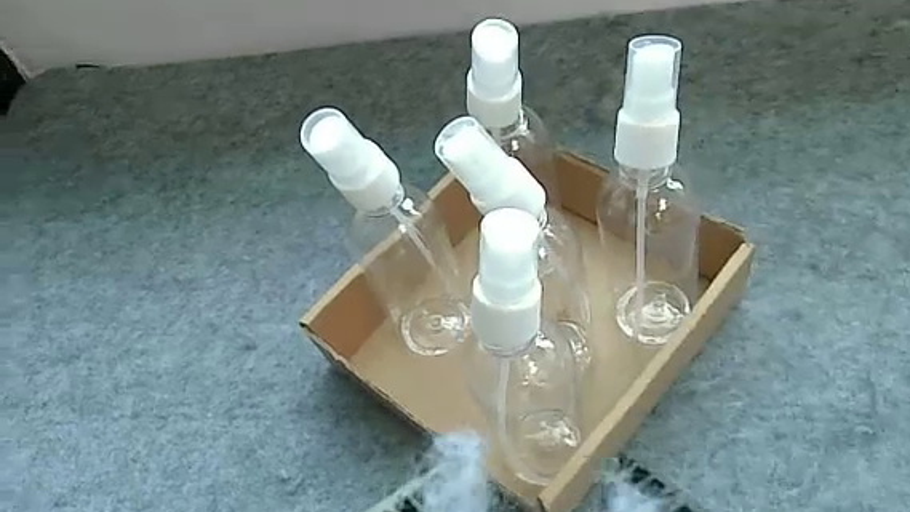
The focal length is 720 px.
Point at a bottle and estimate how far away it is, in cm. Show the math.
Pixel: (413, 276)
Edges: (349, 250), (430, 202)
Size in the image = √((430 − 349)² + (250 − 202)²) = 94 px
Physical size ≈ 4.0 cm
Distance from the camera = focal length × physical size ÷ size in the image = 720 × 4.0 ÷ 94 = 30.6 cm
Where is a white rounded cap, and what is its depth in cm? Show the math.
Pixel: (357, 167)
Edges: (310, 116), (389, 202)
Size in the image = √((389 − 310)² + (202 − 116)²) = 117 px
Physical size ≈ 4.5 cm
Distance from the camera = focal length × physical size ÷ size in the image = 720 × 4.5 ÷ 117 = 27.7 cm
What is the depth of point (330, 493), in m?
0.341
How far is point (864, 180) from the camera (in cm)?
37.4
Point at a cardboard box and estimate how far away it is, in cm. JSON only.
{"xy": [349, 327], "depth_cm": 36.5}
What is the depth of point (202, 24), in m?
0.504
